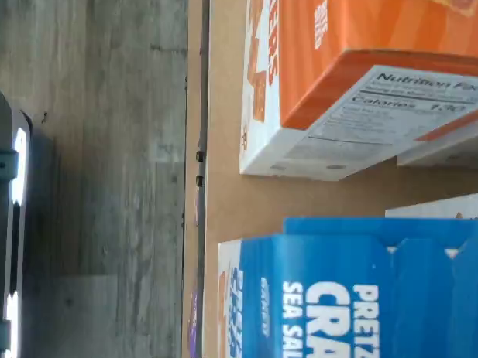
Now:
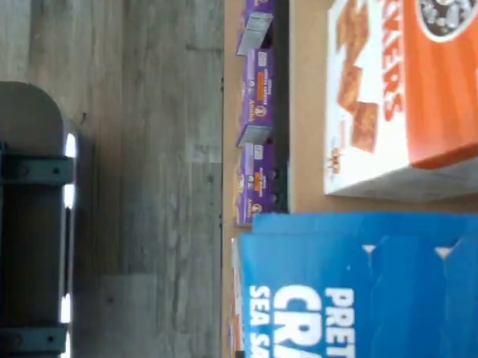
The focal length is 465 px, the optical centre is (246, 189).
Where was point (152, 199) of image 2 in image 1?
[114, 199]
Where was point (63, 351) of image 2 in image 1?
[8, 349]
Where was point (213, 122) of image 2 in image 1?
[177, 122]
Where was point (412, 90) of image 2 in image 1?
[282, 48]
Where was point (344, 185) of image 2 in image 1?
[249, 160]
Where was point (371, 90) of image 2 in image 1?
[263, 59]
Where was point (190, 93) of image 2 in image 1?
[155, 93]
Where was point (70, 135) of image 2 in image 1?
[20, 130]
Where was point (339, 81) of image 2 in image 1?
[249, 57]
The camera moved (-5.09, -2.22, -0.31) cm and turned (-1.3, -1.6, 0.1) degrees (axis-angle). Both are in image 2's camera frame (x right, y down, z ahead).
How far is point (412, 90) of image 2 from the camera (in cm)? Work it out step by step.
Same point in image 1: (282, 48)
Lens distortion: small
Without the rotation = (282, 48) rotated by (1.3, 1.6, -0.1) degrees = (295, 36)
Parallax in x = 295 − 412 = -117 px
Pixels from centre = 295 − 246 = 49 px
Depth = (focal length × move right − pixels from centre × move ahead) / parallax = (465 × (-5.09) − 49 × (-0.31)) / (-117) = (-2366.85 − (-15.19)) / (-117) = -2351.66 / (-117) = 20.1 cm
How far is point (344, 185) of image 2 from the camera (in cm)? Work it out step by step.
Same point in image 1: (249, 160)
Lens distortion: small
Without the rotation = (249, 160) rotated by (1.3, 1.6, -0.1) degrees = (262, 149)
Parallax in x = 262 − 344 = -82 px
Pixels from centre = 262 − 246 = 16 px
Depth = (focal length × move right − pixels from centre × move ahead) / parallax = (465 × (-5.09) − 16 × (-0.31)) / (-82) = (-2366.85 − (-4.96)) / (-82) = -2361.89 / (-82) = 28.8 cm
